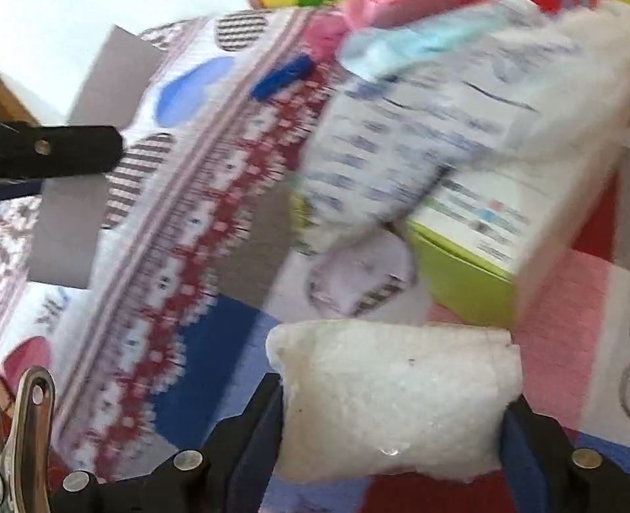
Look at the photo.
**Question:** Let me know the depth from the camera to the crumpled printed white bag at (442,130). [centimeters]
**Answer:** About 12.1 cm.

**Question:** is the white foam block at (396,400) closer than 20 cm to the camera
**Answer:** yes

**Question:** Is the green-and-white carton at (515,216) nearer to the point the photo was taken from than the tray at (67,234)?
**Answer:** yes

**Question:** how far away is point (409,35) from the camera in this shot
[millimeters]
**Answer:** Its depth is about 202 mm.

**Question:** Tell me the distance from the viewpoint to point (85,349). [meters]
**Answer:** Estimated at 0.223 m.

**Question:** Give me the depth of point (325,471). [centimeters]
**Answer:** That's 10.7 cm.

